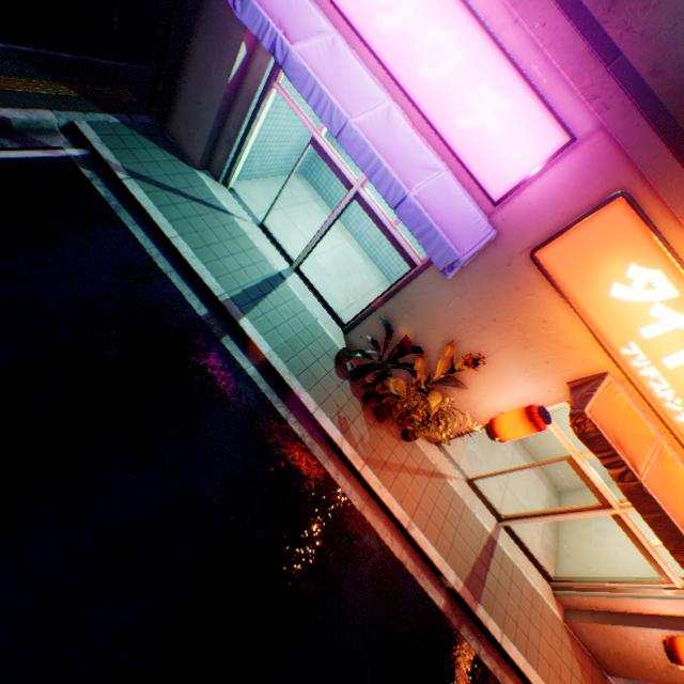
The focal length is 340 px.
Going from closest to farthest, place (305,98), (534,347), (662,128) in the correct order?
1. (662,128)
2. (305,98)
3. (534,347)

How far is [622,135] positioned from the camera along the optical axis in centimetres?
384

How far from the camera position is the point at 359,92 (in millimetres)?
5070

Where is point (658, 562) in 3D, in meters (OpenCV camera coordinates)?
(5.81, 4.04, 6.27)

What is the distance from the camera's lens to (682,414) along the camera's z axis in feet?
15.7

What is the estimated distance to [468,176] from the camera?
17.3 feet

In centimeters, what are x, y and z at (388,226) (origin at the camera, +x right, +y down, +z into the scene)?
(84, -209, 616)

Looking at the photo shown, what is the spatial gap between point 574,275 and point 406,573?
18.5 ft

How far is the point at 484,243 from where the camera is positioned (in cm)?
500

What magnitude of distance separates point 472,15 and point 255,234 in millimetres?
5193

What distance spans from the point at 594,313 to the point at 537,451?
6.53 metres

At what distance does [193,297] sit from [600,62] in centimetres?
641

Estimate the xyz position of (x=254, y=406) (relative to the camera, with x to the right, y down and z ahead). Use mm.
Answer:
(-1508, 1120, 5922)

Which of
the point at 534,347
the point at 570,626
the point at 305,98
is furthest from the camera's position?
the point at 570,626

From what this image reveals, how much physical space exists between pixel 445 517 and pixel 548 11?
7910 millimetres

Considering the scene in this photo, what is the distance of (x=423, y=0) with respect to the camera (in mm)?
4293

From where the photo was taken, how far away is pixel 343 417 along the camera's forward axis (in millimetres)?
6676

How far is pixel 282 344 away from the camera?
21.8 ft

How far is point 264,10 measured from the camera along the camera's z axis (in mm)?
4922

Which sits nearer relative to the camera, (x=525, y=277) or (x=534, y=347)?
(x=525, y=277)

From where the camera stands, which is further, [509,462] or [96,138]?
[509,462]

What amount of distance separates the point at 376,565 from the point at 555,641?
4.77m

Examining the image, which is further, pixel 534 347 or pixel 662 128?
pixel 534 347
